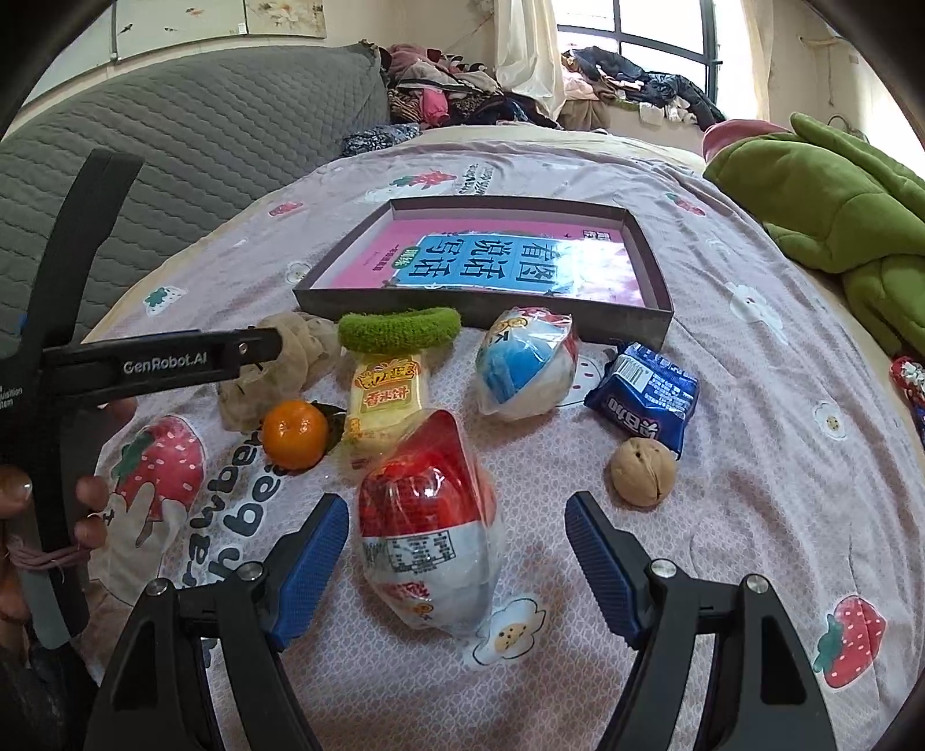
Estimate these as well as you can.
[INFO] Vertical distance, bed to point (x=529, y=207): 1.6 centimeters.
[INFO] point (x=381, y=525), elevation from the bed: 5.1 centimeters.
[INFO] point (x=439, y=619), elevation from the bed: 3.0 centimeters.
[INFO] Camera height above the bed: 14.7 centimeters.
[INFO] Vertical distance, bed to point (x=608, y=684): 0.0 centimeters.
